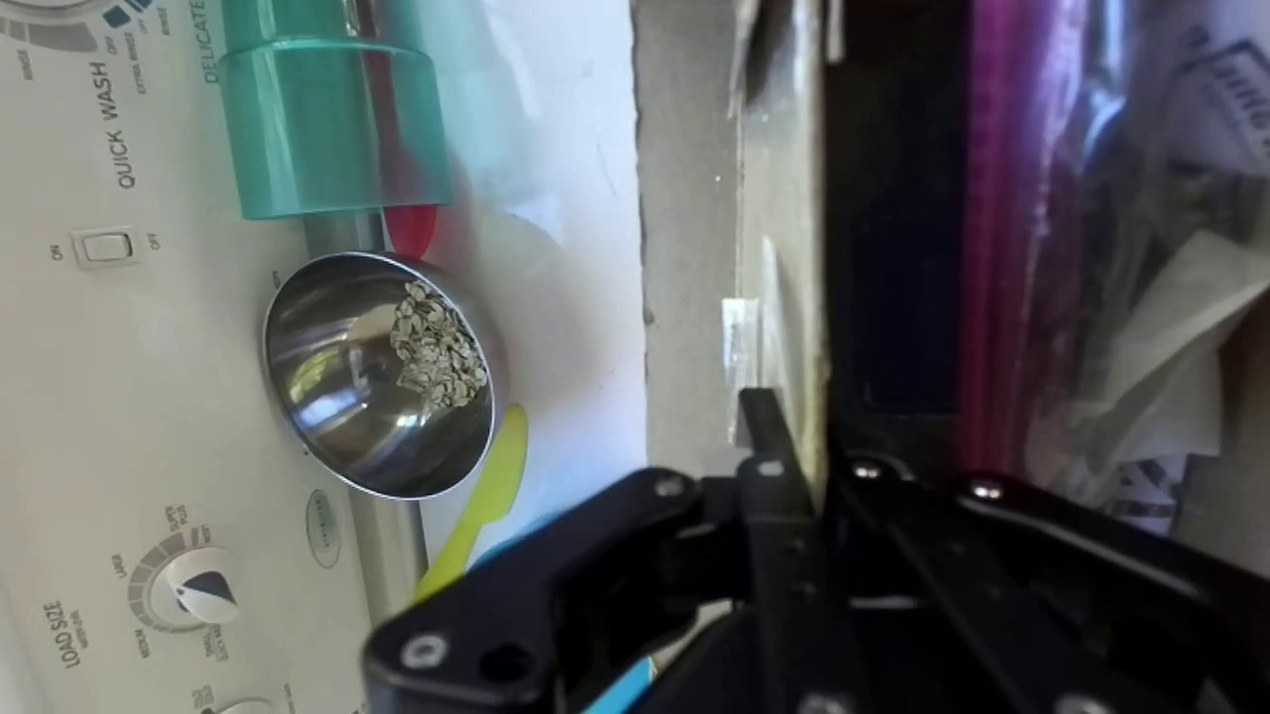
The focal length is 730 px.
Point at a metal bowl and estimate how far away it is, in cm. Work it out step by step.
Location: (403, 447)
Edges: (293, 275), (479, 461)
Apparent size = √((479 − 293)² + (461 − 275)²) = 263 px
Actual size ≈ 11.8 cm
Distance = focal length × actual size ÷ apparent size = 730 × 11.8 ÷ 263 = 32.8 cm
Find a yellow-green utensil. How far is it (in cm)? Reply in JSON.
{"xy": [496, 489], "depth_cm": 40.5}
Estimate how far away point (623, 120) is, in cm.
32.7
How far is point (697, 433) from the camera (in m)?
0.369
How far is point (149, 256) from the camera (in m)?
0.310
